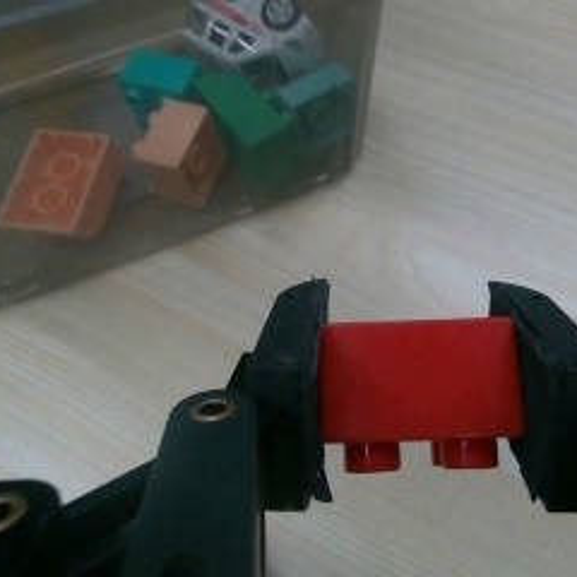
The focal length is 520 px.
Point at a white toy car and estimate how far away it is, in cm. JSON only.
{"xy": [258, 34], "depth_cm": 15.0}
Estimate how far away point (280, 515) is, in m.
0.188
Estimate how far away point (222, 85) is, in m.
0.161
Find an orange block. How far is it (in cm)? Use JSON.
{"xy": [58, 200], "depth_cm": 17.1}
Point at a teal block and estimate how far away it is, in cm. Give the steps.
Pixel: (157, 75)
Opposite edges: (125, 98), (191, 60)
Span in the image = √((191 - 125)² + (98 - 60)²) = 76 px
Actual span ≈ 2.1 cm
Depth = focal length · actual span / span in the image = 520 · 2.1 / 76 = 14.4 cm
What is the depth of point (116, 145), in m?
0.161
